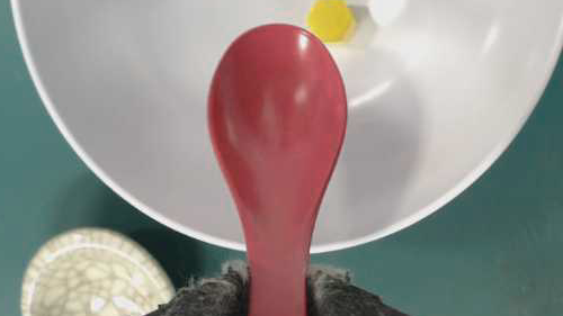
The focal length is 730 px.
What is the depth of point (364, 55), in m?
0.235
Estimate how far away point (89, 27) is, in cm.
21.4
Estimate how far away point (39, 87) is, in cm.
20.0
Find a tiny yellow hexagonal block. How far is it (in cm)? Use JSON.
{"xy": [331, 21], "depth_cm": 22.0}
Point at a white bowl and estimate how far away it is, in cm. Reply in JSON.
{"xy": [446, 64], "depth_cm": 21.6}
